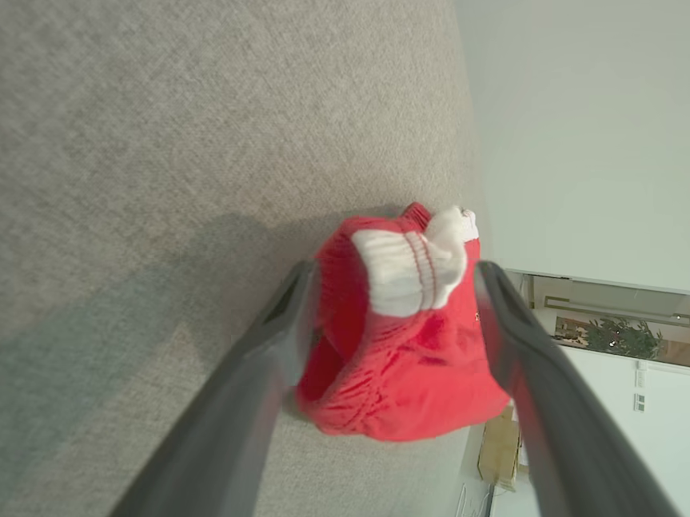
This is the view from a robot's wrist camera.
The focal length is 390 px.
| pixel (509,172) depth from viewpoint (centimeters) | 91.4 |
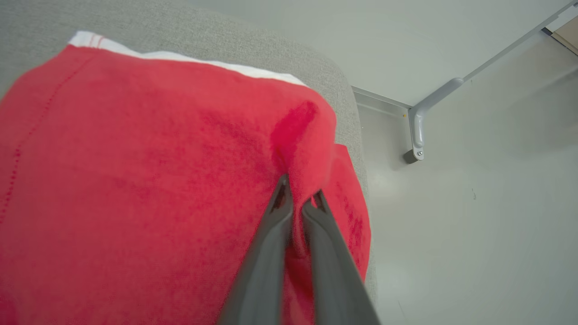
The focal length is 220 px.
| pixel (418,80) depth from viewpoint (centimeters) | 68.3 |
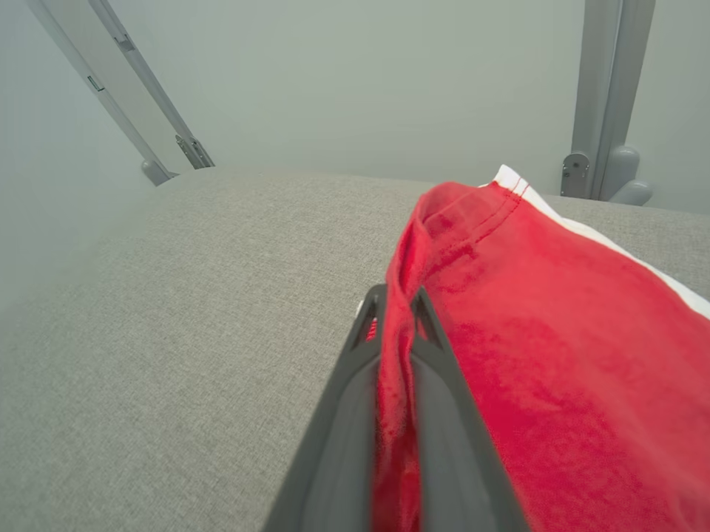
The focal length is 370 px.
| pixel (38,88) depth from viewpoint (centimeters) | 78.9 |
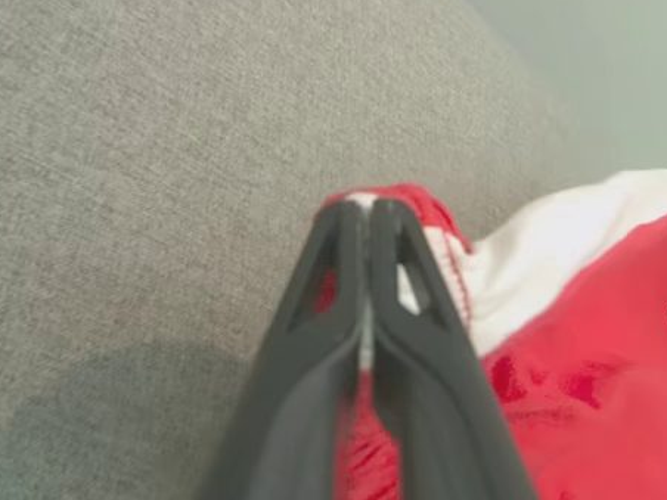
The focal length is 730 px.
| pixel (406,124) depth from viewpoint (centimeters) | 28.3 |
